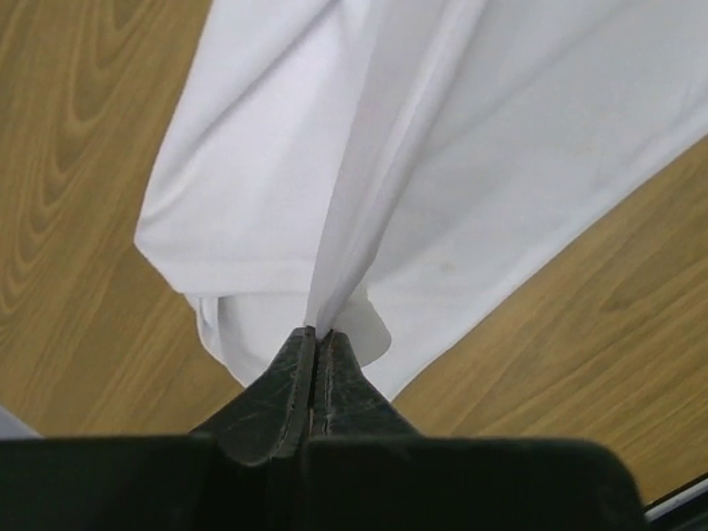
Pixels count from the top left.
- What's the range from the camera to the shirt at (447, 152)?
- approx. 25.1 centimeters
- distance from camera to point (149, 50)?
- approx. 26.7 centimeters
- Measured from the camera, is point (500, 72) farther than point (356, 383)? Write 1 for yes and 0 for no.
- 1
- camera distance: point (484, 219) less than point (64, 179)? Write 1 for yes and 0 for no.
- 1
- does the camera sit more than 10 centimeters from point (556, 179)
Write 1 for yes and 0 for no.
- 1
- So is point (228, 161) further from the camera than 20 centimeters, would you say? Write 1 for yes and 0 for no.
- 1
